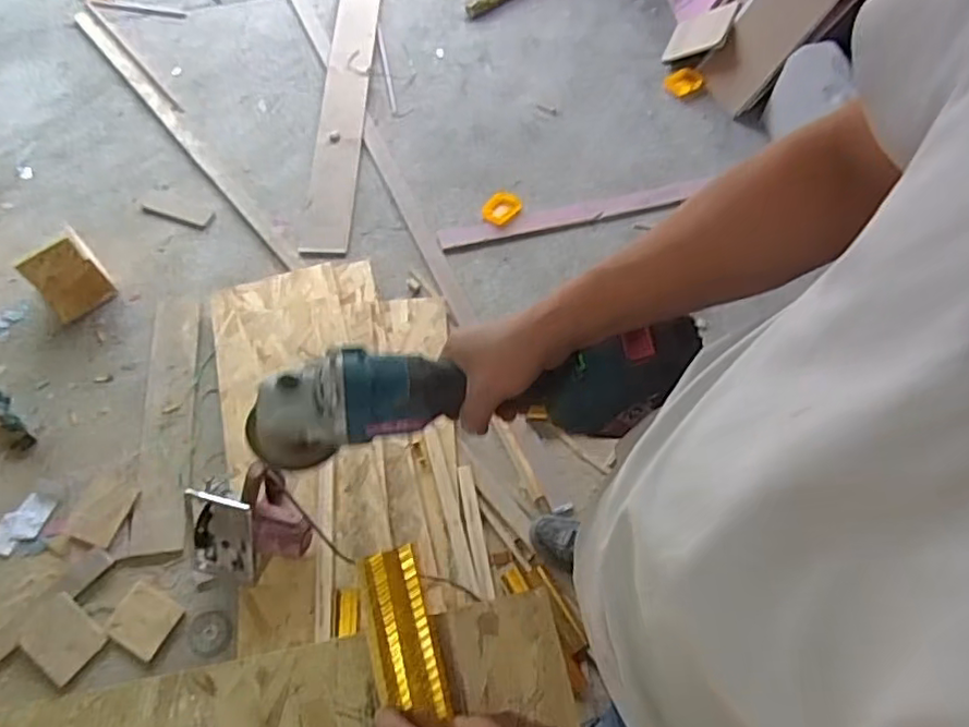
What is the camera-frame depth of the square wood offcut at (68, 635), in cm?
126.7
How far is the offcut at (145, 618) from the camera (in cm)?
127.7
